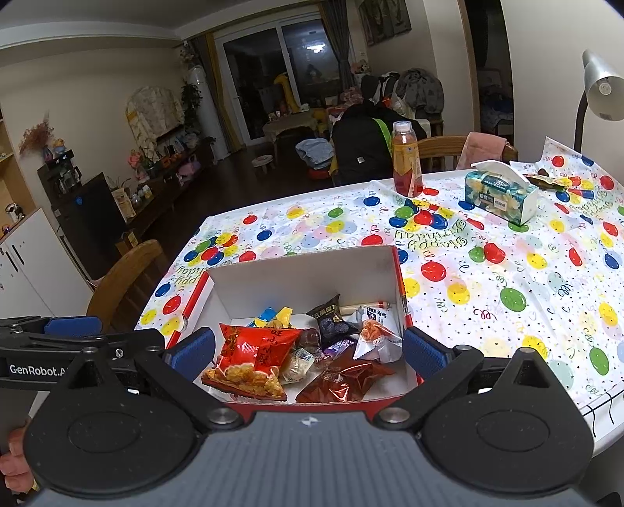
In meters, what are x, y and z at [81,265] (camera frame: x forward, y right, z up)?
(2.038, -2.041, -0.052)

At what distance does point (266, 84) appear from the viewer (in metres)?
4.382

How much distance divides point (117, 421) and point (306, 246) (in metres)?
0.571

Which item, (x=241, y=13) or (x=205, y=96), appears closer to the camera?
(x=241, y=13)

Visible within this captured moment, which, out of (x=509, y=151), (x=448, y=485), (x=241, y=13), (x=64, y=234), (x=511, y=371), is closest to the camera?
(x=448, y=485)

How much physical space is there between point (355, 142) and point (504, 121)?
2244mm

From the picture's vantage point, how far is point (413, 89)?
1.879m

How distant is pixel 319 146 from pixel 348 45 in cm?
272.0

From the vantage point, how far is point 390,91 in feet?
8.287

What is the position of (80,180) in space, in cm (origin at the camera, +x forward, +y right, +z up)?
(203.1, -212.6, 74.3)

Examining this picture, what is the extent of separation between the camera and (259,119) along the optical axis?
15.532 feet

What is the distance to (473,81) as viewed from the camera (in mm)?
1717

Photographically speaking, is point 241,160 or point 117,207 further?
point 241,160

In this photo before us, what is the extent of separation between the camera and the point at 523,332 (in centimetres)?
31.8

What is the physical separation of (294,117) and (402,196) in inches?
145.16

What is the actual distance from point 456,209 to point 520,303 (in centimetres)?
30.0

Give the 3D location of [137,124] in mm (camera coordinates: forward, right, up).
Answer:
(2829, -2088, 1649)

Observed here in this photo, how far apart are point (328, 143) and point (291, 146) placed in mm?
992

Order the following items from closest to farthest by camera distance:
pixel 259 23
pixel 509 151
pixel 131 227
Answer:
pixel 509 151, pixel 131 227, pixel 259 23

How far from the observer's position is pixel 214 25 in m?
3.391

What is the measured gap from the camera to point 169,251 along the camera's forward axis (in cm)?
236.5

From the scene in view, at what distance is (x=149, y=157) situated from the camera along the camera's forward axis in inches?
120.75

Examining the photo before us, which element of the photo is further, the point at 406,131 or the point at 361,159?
the point at 361,159
